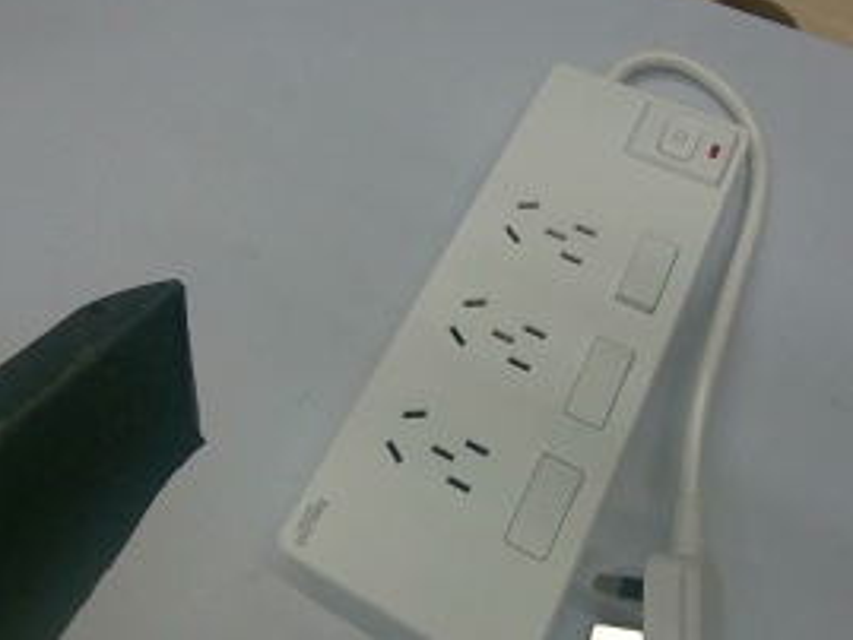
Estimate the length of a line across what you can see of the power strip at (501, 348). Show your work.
True span: about 8.2 cm
Endpoints: (417, 306), (635, 415)
Span in pixels = sqrt((635 - 417)^2 + (415 - 306)^2) = 244 px
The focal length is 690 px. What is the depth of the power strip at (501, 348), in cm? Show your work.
Distance from the camera = focal length * true span / span in pixels = 690 * 8.2 / 244 = 23.2 cm
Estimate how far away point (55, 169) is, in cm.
30.7
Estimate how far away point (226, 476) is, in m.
0.244
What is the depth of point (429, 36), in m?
0.331
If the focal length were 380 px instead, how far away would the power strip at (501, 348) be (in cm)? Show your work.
Distance from the camera = focal length * true span / span in pixels = 380 * 8.2 / 244 = 12.8 cm
